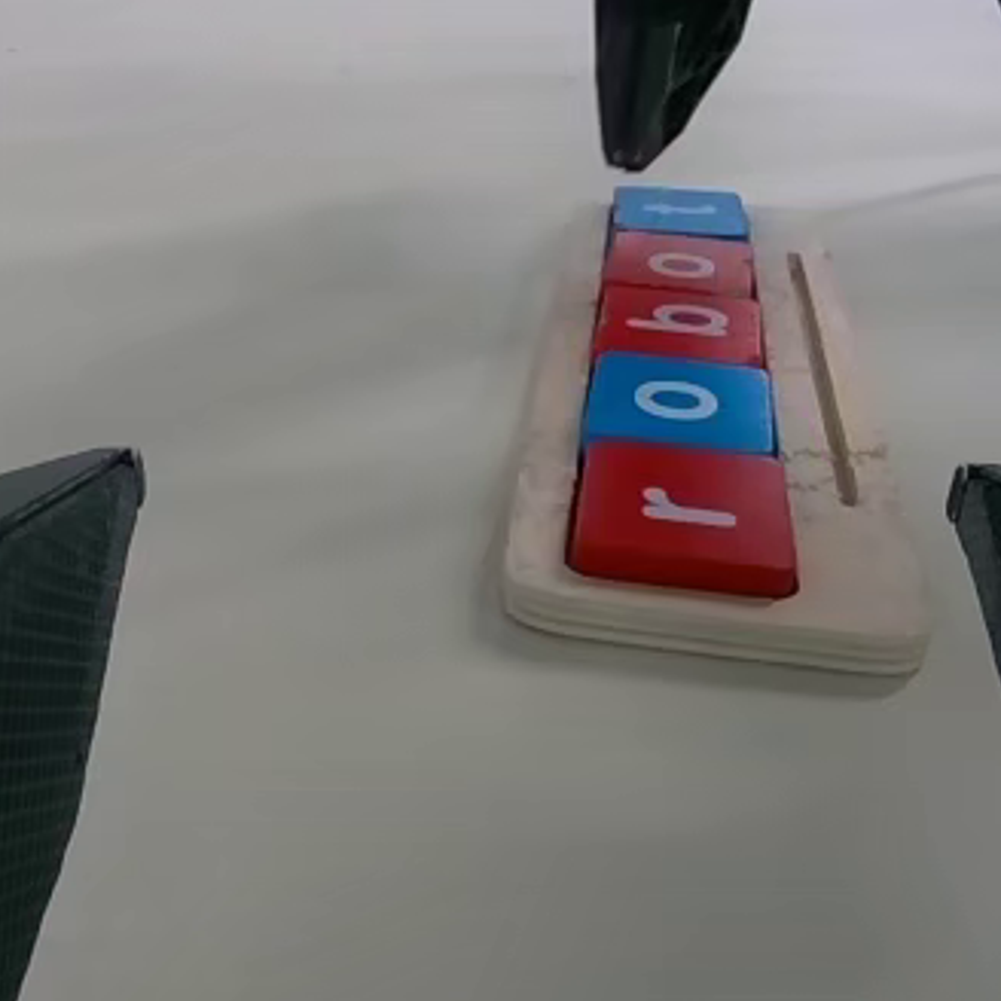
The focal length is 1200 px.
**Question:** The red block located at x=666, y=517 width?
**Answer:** 0.032 m

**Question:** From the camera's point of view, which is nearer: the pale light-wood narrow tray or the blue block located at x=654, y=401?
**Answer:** the pale light-wood narrow tray

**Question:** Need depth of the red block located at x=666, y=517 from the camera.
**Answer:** 0.178 m

